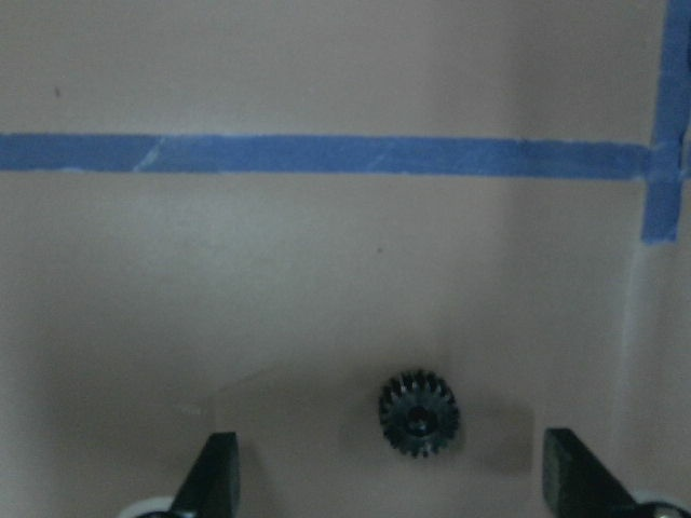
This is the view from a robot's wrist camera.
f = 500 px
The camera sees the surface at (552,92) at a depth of 0.13 m.
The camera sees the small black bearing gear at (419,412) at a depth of 0.14 m.
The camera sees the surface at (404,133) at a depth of 0.13 m.
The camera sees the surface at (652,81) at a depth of 0.13 m.
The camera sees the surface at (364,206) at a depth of 0.14 m.
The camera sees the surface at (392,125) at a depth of 0.13 m.
